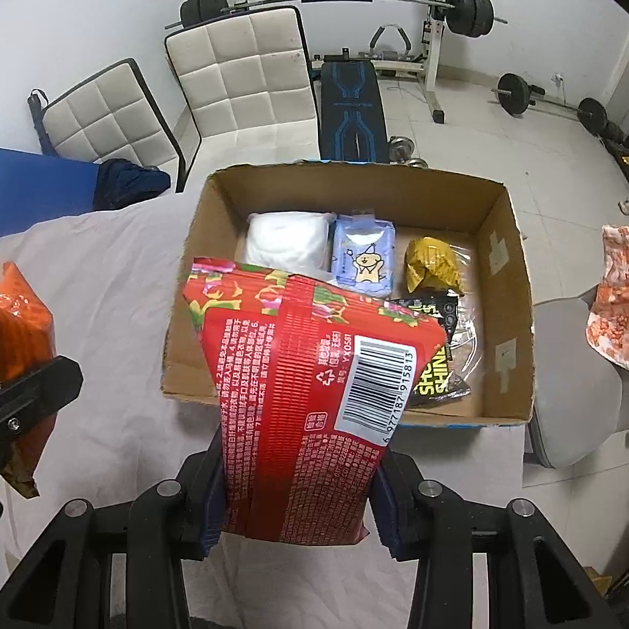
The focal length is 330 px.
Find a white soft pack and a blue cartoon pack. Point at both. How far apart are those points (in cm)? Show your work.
White soft pack: pixel (287, 241), depth ≈ 34.1 cm
Blue cartoon pack: pixel (363, 257), depth ≈ 36.5 cm
Offset across the image ≈ 8.9 cm
Depth offset = 36.5 − 34.1 = 2.4 cm
Distance = √(offset across the image² + depth offset²) = √(8.9² + 2.4²) = 9.2 cm
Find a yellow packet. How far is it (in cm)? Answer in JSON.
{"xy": [432, 263], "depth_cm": 31.5}
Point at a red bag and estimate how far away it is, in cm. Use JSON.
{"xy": [300, 407], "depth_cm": 8.3}
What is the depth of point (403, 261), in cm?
37.5
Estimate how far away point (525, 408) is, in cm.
23.4
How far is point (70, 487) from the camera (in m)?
0.37
